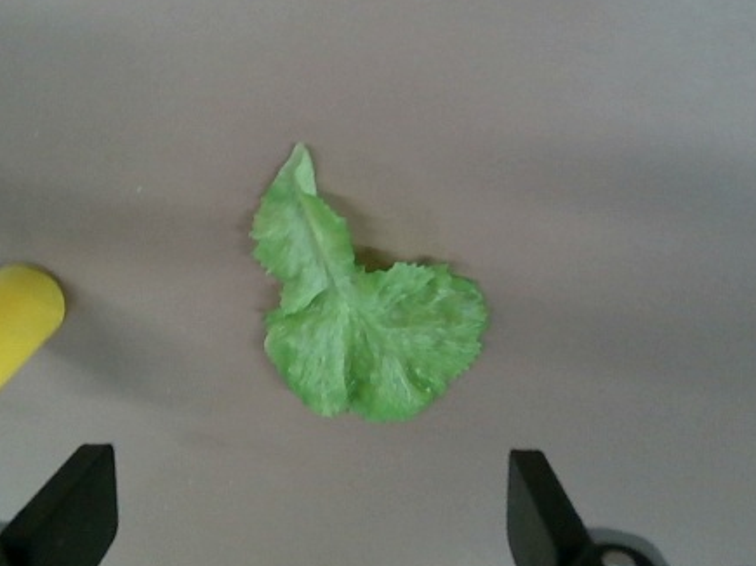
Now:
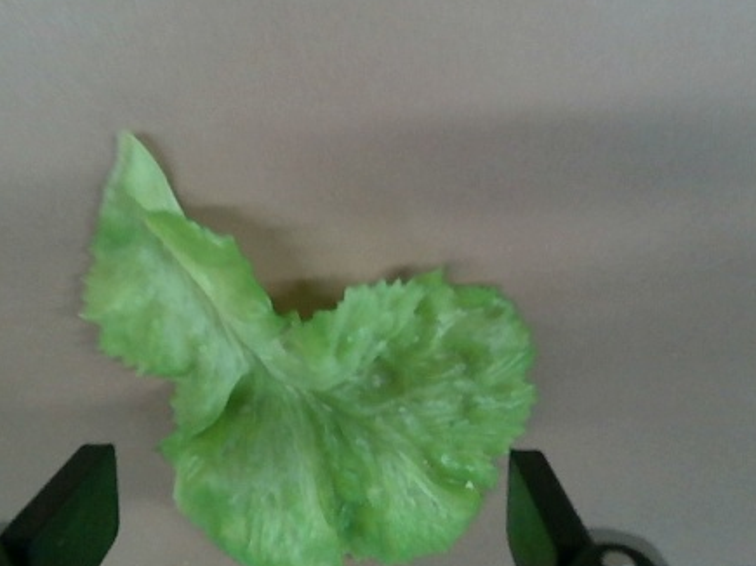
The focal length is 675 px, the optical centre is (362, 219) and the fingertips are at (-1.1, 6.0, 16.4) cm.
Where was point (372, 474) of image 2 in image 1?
[376, 365]
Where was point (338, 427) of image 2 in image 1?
[364, 334]
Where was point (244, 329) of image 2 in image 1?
[333, 266]
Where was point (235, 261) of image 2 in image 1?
[342, 231]
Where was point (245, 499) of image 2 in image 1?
[306, 356]
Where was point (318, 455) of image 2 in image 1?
[349, 346]
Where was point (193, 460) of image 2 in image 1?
[282, 328]
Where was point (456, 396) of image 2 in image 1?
[435, 336]
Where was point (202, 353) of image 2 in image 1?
[304, 272]
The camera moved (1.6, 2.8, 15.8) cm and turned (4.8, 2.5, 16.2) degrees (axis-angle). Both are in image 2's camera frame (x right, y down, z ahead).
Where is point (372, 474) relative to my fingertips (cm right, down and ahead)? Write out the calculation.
Same point in image 1: (376, 365)
Lens distortion: small
Without the rotation = (376, 365) rotated by (-4.8, -2.5, -16.2) degrees = (396, 419)
Shift in y = 419 − 474 = -55 px
Pixels from centre = 419 − 219 = 200 px
Depth = (focal length × move down − pixels from centre × move ahead) ÷ shift = (675 × 2.8 − 200 × 15.8) ÷ (-55) = (1890 − 3160) ÷ (-55) = -1270 ÷ (-55) = 23.1 cm
Right of the camera = (x − centre x) × depth ÷ focal length = (372 − 362) × 23.1 ÷ 675 = 0.3 cm
Down from the camera = (y − centre y) × depth ÷ focal length = (474 − 219) × 23.1 ÷ 675 = 8.7 cm
From the fingertips = (right, down, depth) − fingertips = (0.3, 8.7, 23.1) − (-1.1, 6.0, 16.4) = (1.4, 2.7, 6.7) cm
If I closed now, would that point be between the fingertips? no
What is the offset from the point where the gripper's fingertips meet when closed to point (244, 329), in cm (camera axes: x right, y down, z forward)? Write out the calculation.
Same point in image 1: (333, 266)
Lens distortion: small
Without the rotation = (333, 266) rotated by (-4.8, -2.5, -16.2) degrees = (326, 333)
Shift in x = 326 − 244 = 82 px
Pixels from centre = 326 − 362 = -36 px
Depth = (focal length × move right − pixels from centre × move ahead) ÷ shift = (675 × 1.6 − (-36) × 15.8) ÷ 82 = (1080 − (-568.8)) ÷ 82 = 1648.8 ÷ 82 = 20.1 cm
Right of the camera = (x − centre x) × depth ÷ focal length = (244 − 362) × 20.1 ÷ 675 = -3.5 cm
Down from the camera = (y − centre y) × depth ÷ focal length = (329 − 219) × 20.1 ÷ 675 = 3.3 cm
From the fingertips = (right, down, depth) − fingertips = (-3.5, 3.3, 20.1) − (-1.1, 6.0, 16.4) = (-2.4, -2.7, 3.7) cm
If I closed now, would that point be between the fingertips? no
